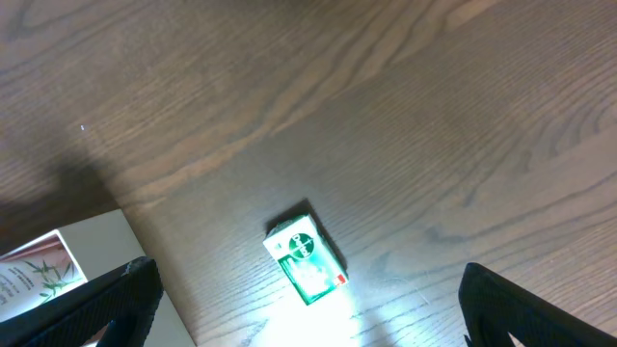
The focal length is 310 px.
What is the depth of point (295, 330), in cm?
36.5
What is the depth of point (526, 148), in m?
0.345
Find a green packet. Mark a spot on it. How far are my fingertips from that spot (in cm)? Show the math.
Where the fingertips would meet: pixel (305, 287), depth ~ 9.5 cm
Green packet: pixel (299, 249), depth ~ 32.7 cm
Forward = object depth - fingertip depth = 32.7 - 9.5 = 23.2 cm
Right of the fingertips ~ -0.6 cm
Down from the fingertips ~ 4.6 cm
Straight-line distance = sqrt(forward**2 + right**2 + down**2) = sqrt(23.2**2 + (-0.6)**2 + 4.6**2) = 23.7 cm
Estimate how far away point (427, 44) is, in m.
0.338
